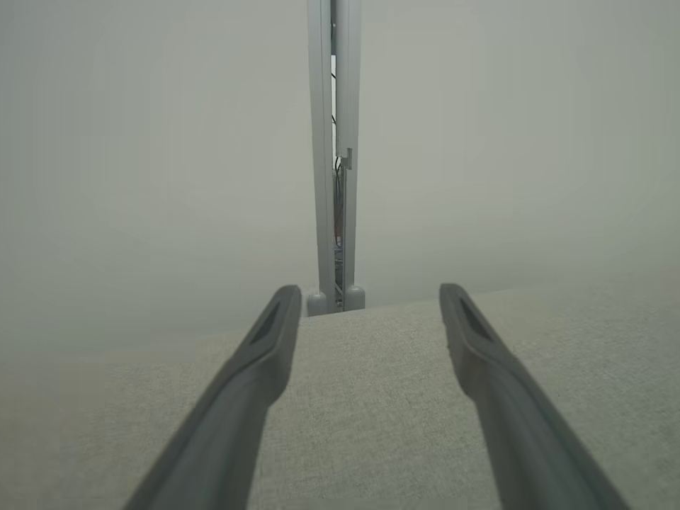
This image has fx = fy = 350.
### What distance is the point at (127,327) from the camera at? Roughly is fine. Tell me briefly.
The depth is 637 millimetres.

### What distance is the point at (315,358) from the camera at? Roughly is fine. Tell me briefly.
The depth is 314 millimetres.

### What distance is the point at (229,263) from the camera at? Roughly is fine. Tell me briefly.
The depth is 621 millimetres.

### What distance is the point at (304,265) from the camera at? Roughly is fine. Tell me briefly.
The depth is 648 millimetres.

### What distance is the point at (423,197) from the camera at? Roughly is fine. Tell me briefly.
The depth is 640 millimetres.

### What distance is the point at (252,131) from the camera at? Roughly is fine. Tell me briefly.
The depth is 543 millimetres.

